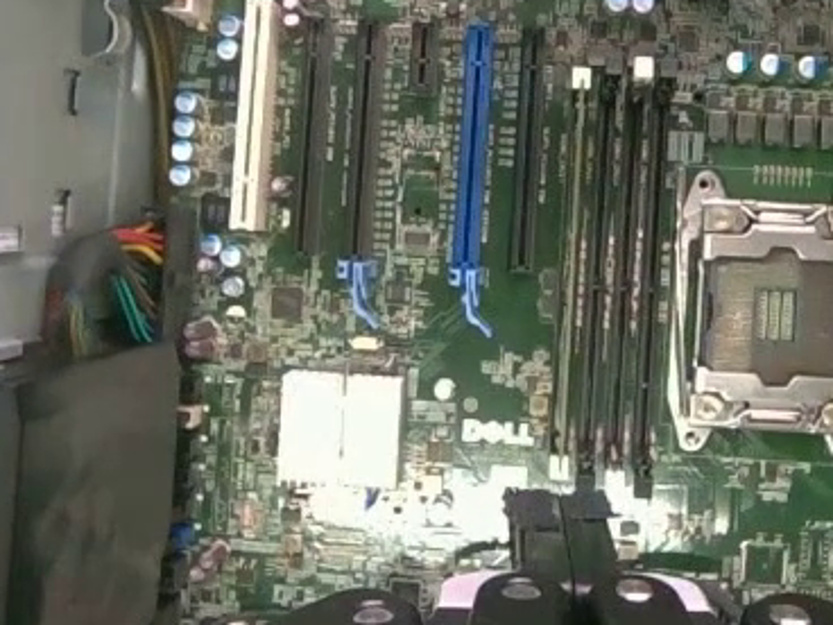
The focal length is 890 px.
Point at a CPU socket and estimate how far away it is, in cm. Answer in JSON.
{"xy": [779, 349], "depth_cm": 32.7}
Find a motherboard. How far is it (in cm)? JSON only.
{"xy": [614, 207], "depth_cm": 33.3}
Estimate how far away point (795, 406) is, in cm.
32.5
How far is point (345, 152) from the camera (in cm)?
33.8
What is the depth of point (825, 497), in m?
0.327
